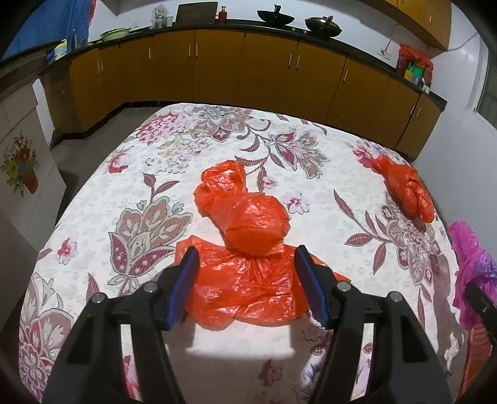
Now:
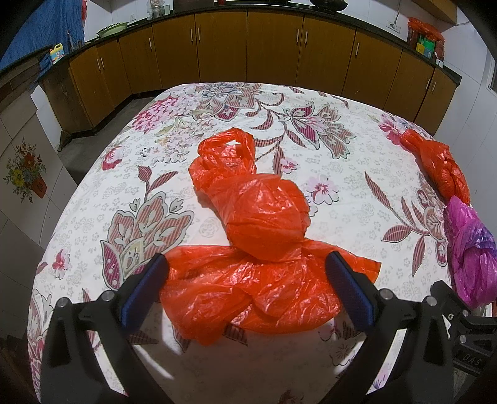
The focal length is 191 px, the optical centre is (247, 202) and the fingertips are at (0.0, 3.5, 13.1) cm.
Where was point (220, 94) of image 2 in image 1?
[215, 116]
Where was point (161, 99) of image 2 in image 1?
[162, 115]
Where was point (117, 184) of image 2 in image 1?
[125, 186]
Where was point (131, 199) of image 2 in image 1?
[138, 200]
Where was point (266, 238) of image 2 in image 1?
[255, 238]
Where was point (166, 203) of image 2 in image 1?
[169, 205]
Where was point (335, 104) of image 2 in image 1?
[314, 131]
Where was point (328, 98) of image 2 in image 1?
[309, 126]
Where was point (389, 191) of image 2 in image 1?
[354, 206]
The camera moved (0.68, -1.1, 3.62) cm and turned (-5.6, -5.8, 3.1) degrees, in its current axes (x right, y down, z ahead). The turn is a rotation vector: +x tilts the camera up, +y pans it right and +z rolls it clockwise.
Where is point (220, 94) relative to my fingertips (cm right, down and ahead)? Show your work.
In image 1: (215, 116)
Lens distortion: too large to triangulate
Estimated depth ≈ 24.0 cm
Right of the camera ≈ -3.9 cm
Down from the camera ≈ -15.6 cm
From the fingertips = (right, down, depth) − fingertips = (-3.9, -15.6, 24.0) − (0.0, 3.5, 13.1) = (-3.9, -19.1, 10.9) cm
Between the fingers? no
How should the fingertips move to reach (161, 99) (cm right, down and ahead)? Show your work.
In image 1: (162, 115)
Lens distortion: large, but it has little effect on this depth
Corrected for the turn = (162, 115) rotated by (5.6, 5.8, -3.1) degrees = (176, 100)
Disparity in x = 176 − 161 = 15 px
Pixels from centre = 176 − 247 = -71 px
Depth = (focal length × move right − pixels from centre × move ahead) / disparity = (191 × 0.68 − (-71) × 3.62) / 15 = (129.88 − (-257.02)) / 15 = 386.9 / 15 = 25.8 cm
Right of the camera ≈ -14.2 cm
Down from the camera ≈ -17.0 cm
From the fingertips = (right, down, depth) − fingertips = (-14.2, -17.0, 25.8) − (0.0, 3.5, 13.1) = (-14.2, -20.5, 12.7) cm
Between the fingers? no
